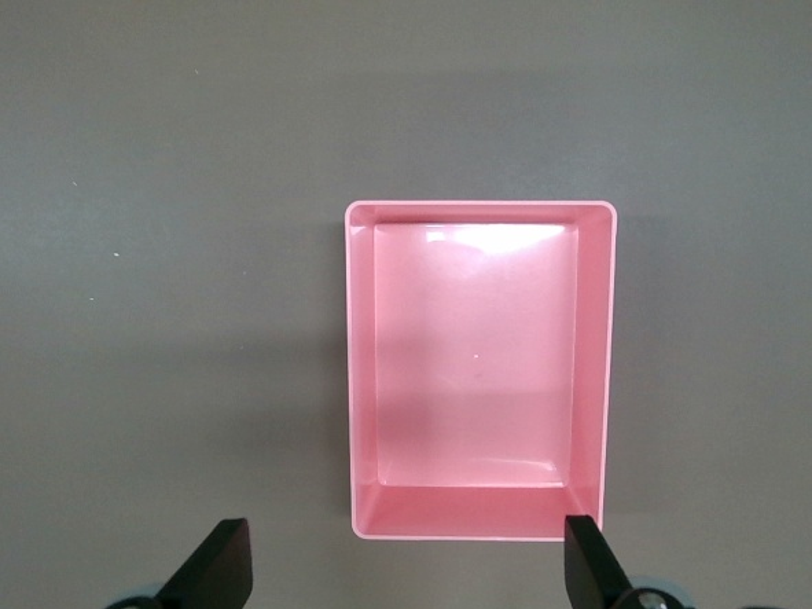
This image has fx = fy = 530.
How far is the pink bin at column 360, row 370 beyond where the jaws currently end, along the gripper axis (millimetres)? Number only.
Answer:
364
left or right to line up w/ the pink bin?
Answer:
left
